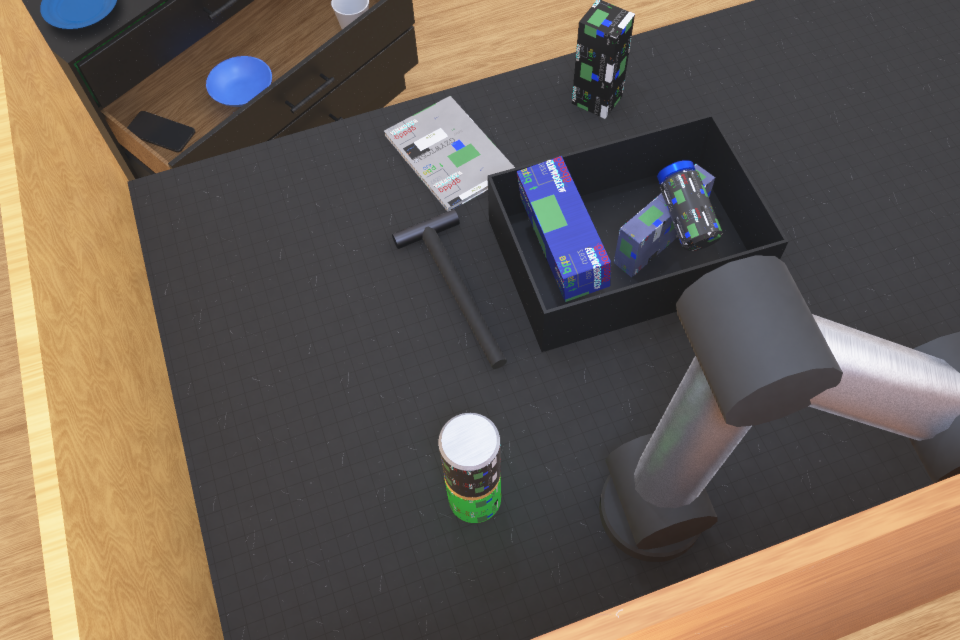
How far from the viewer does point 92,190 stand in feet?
4.21

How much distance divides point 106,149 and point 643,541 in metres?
1.05

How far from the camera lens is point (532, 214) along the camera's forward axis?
1.36 metres

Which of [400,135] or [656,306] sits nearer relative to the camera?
[656,306]

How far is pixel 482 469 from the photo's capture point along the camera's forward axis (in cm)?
107.2

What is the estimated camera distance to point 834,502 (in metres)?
1.25

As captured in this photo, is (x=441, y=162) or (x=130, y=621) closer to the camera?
(x=130, y=621)

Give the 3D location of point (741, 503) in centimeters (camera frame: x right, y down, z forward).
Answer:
(36.4, 25.6, 125.7)

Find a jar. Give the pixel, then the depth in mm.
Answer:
(689, 206), 1326 mm

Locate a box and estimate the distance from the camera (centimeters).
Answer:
[602,57], 148.7 centimeters

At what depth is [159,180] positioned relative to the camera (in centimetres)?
156.3

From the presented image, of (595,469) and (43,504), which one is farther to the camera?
(595,469)

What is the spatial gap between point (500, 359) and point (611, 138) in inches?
19.11

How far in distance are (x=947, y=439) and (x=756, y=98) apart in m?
0.92

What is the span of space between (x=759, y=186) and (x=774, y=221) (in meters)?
0.20

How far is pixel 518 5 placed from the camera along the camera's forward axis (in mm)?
2769

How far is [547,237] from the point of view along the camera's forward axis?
130.9 centimetres

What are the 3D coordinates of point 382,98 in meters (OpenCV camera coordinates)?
(-0.255, -0.580, 2.365)

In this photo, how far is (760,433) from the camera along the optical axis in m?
1.31
